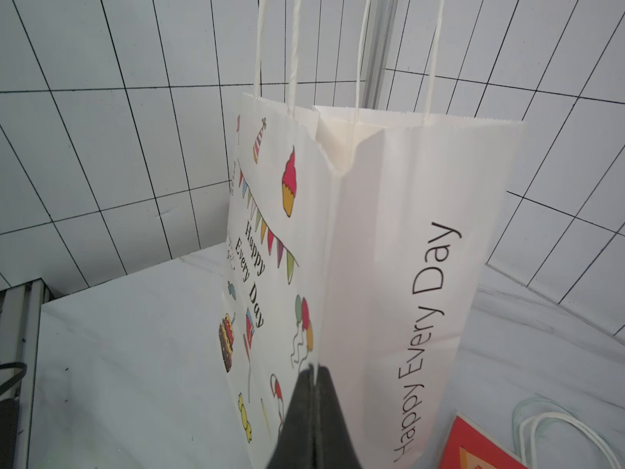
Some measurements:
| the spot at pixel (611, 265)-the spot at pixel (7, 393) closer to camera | the spot at pixel (7, 393) |
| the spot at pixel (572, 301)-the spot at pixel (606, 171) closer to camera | the spot at pixel (606, 171) |
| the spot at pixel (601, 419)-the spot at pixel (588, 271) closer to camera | the spot at pixel (601, 419) |
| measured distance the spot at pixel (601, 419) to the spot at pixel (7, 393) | 68.4 cm |
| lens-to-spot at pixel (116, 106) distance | 37.6 cm |
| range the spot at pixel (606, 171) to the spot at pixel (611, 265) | 14.0 cm |
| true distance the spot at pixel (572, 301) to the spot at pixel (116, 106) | 79.7 cm |
